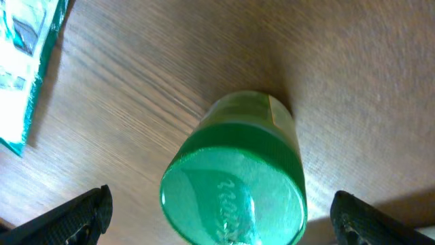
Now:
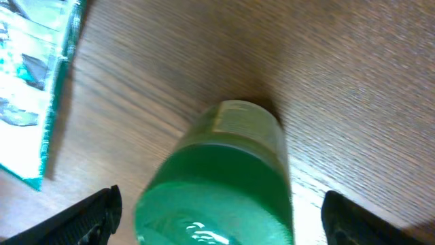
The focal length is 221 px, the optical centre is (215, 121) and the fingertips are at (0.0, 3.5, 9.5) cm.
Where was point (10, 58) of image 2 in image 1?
[1, 22]
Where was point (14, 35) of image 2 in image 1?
[7, 0]
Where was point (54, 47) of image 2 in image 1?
[44, 16]
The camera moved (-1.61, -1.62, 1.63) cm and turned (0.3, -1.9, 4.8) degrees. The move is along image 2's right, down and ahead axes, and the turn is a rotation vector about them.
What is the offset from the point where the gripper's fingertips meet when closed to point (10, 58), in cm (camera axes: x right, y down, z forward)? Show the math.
In image 1: (1, 22)
Lens distortion: small
Without the rotation = (1, 22) rotated by (-0.3, 1.9, -4.8) degrees = (8, 44)
Parallax in y = 44 - 58 = -14 px
Pixels from centre = 44 - 121 = -77 px
Depth = (focal length × move down - pixels from centre × move ahead) / parallax = (221 × (-1.62) - (-77) × 1.63) / (-14) = (-358.02 - (-125.51)) / (-14) = -232.51 / (-14) = 16.6 cm
Right of the camera ≈ -15.6 cm
Down from the camera ≈ -4.8 cm
From the fingertips = (right, down, depth) - fingertips = (-15.6, -4.8, 16.6) - (0.0, 3.5, 9.5) = (-15.6, -8.3, 7.1) cm
Between the fingers? no
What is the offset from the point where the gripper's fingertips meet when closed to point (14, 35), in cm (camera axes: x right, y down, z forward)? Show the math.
In image 1: (7, 0)
Lens distortion: small
Without the rotation = (7, 0) rotated by (-0.3, 1.9, -4.8) degrees = (12, 22)
Parallax in y = 22 - 35 = -13 px
Pixels from centre = 22 - 121 = -99 px
Depth = (focal length × move down - pixels from centre × move ahead) / parallax = (221 × (-1.62) - (-99) × 1.63) / (-13) = (-358.02 - (-161.37)) / (-13) = -196.65 / (-13) = 15.1 cm
Right of the camera ≈ -13.9 cm
Down from the camera ≈ -6.0 cm
From the fingertips = (right, down, depth) - fingertips = (-13.9, -6.0, 15.1) - (0.0, 3.5, 9.5) = (-13.9, -9.5, 5.6) cm
Between the fingers? no
